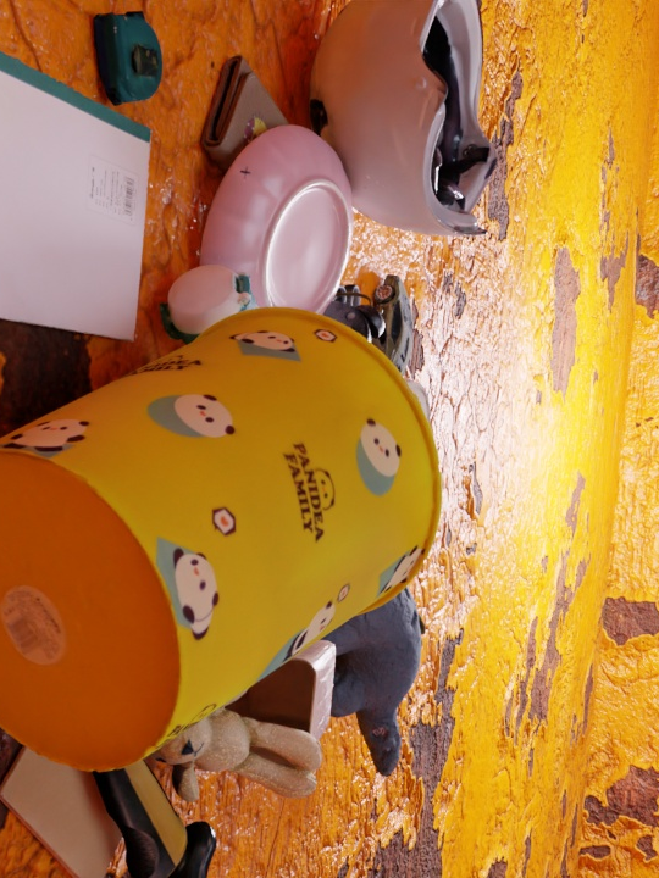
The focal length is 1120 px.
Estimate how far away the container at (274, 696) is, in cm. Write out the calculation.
Edge pixels: (226, 708), (331, 708)
Physical span ~ 8.8 cm
Span in the image = 331 - 226 = 105 px
Depth = focal length * physical span / span in the image = 1120 * 8.8 / 105 = 93.9 cm
